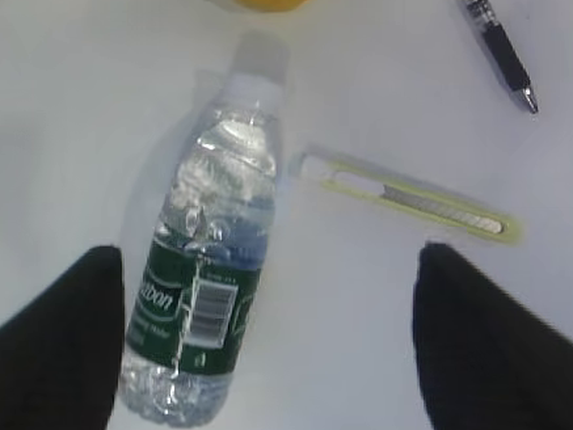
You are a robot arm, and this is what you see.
please estimate depth for the bottle
Tell me briefly.
Estimated at 32 cm.
What gripper opening do I need for the bottle? Tell me briefly.
Close to 6 cm.
